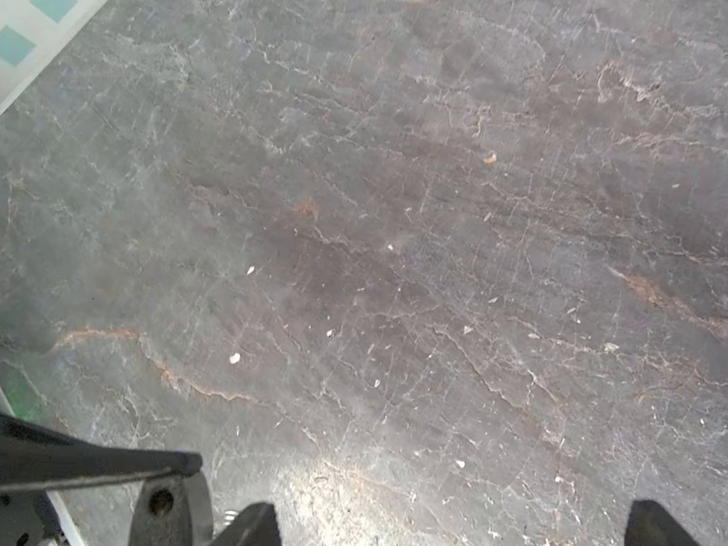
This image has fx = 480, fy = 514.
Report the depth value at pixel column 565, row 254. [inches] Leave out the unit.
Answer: 11.4
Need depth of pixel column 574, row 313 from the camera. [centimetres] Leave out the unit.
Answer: 28.0
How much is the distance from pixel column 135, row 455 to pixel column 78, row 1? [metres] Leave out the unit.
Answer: 0.584
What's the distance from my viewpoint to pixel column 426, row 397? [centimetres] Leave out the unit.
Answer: 30.4
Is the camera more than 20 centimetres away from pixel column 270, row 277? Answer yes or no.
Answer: Yes
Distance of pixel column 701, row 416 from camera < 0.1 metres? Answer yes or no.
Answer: No
